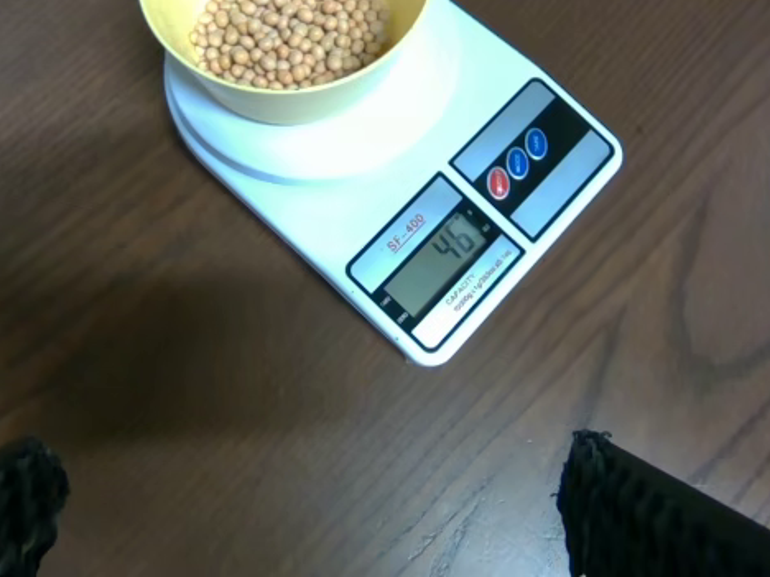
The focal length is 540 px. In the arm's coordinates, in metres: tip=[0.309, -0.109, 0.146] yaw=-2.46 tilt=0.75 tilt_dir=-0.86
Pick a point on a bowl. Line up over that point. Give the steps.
Bowl: at (323, 97)
Where the gripper would land: (322, 455)
Gap right in the image ~ 0.000 m
Gap up in the image ~ 0.132 m
Image right, in the arm's axes = (cos(yaw), sin(yaw)) = (cos(-2.46), sin(-2.46)) = (-0.777, -0.630)
Image up, in the arm's axes = (-sin(yaw), cos(yaw)) = (0.630, -0.777)
Move = gap right * image right + gap up * image up = 0.000 * (-0.777, -0.630) + 0.132 * (0.630, -0.777) = (0.083, -0.103) m
New position = tip + move = (0.309, -0.109) + (0.083, -0.103) = (0.392, -0.212) m
Length of the move = sqrt(0.083**2 + (-0.103)**2) = 0.132 m
Lined up before moving (within 0.02 m)? 0.132 >= 0.02, so no
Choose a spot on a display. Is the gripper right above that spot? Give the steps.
Display: at (454, 247)
Where the gripper would land: (322, 455)
Gap right in the image ~ 0.061 m
Gap up in the image ~ 0.092 m
Image right, in the arm's axes = (cos(yaw), sin(yaw)) = (cos(-2.46), sin(-2.46)) = (-0.777, -0.630)
Image up, in the arm's axes = (-sin(yaw), cos(yaw)) = (0.630, -0.777)
Move = gap right * image right + gap up * image up = 0.061 * (-0.777, -0.630) + 0.092 * (0.630, -0.777) = (0.011, -0.110) m
New position = tip + move = (0.309, -0.109) + (0.011, -0.110) = (0.320, -0.219) m
Length of the move = sqrt(0.011**2 + (-0.110)**2) = 0.111 m
Lined up (within 0.02 m)? 0.111 >= 0.02, so no
